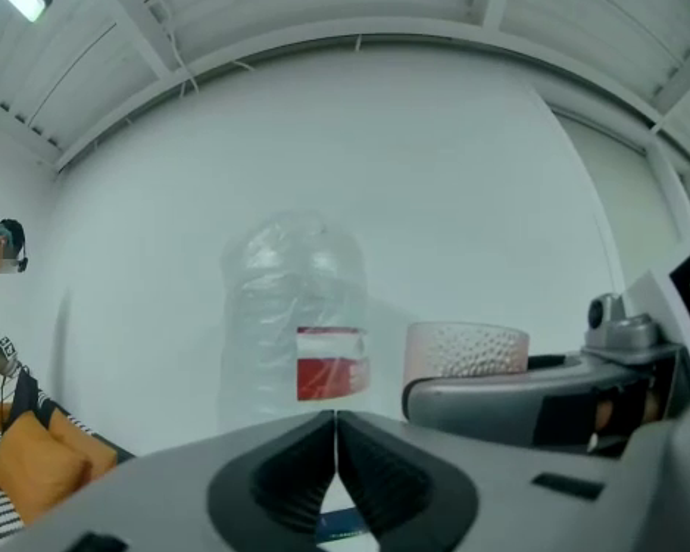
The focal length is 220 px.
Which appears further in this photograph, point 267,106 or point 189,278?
point 267,106

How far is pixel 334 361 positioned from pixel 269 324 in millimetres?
101

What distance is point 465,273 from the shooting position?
0.574 m

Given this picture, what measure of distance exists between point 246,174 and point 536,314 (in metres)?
1.072

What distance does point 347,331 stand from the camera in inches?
12.32

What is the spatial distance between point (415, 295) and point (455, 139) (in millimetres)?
636

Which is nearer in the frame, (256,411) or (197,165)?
(256,411)

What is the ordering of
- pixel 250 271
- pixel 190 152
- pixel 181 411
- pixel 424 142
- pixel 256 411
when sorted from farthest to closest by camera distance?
pixel 190 152 > pixel 424 142 > pixel 181 411 > pixel 250 271 > pixel 256 411

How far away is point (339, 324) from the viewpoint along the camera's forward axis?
1.003ft

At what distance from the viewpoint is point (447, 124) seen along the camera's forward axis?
762 mm

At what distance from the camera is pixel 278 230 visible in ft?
1.076

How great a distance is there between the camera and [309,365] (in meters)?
0.268

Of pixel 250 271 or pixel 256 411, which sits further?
pixel 250 271

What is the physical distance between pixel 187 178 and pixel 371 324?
97.9 cm

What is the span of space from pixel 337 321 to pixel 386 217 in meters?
0.439

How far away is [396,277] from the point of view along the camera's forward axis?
1.926 feet

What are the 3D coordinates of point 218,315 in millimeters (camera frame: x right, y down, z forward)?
(-392, 116, 620)

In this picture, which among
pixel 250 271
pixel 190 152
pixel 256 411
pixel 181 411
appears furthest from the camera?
pixel 190 152

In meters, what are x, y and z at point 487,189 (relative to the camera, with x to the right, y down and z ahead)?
(0.471, -0.299, 0.655)

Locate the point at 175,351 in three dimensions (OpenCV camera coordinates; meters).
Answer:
(-0.563, 0.236, 0.596)

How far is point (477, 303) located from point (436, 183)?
40.0cm

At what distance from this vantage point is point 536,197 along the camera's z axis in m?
0.636

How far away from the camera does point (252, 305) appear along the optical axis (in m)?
0.295
